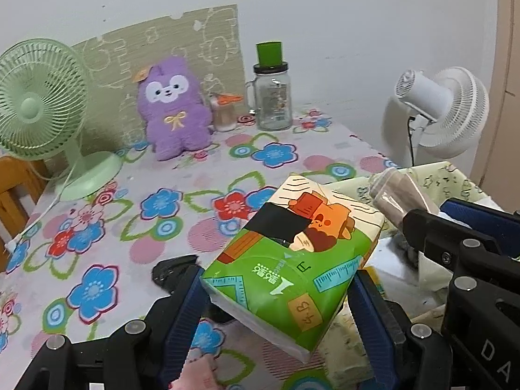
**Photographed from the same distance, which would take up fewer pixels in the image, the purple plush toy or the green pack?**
the green pack

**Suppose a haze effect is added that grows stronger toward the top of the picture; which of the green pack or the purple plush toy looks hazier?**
the purple plush toy

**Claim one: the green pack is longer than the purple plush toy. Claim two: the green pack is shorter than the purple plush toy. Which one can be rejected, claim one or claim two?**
claim one

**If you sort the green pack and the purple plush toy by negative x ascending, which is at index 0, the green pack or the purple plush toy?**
the green pack

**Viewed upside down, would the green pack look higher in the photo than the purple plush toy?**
yes

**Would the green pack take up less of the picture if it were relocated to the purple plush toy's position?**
yes

